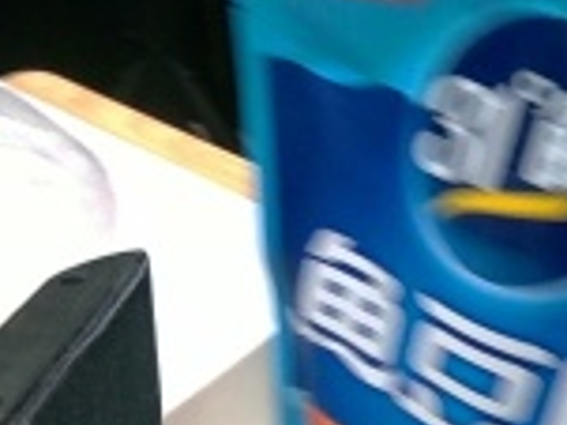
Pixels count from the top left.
Looking at this photo, what's the depth of the pouch seen at column 535, row 355, in cm?
=> 19.4cm.
Which sits closer to the camera, the surface at column 129, row 31 or the surface at column 268, row 389, in this frame?
=> The surface at column 268, row 389.
What's the depth of the surface at column 486, row 110 in this frame, in cm?
=> 18.9cm.
For this image, determine the depth of the surface at column 125, row 167. Use cm.
=> 59.2cm.
Determine the distance from the pouch seen at column 535, row 355 to the surface at column 516, row 347. Use cm.
=> 0.5cm.
If you measured straight from the surface at column 129, row 31 to the surface at column 268, row 389 with a ruler, what would you get, in cm?
=> 145.4cm.
Find out if the surface at column 516, row 347 is farther than 10cm from the camera
=> Yes.
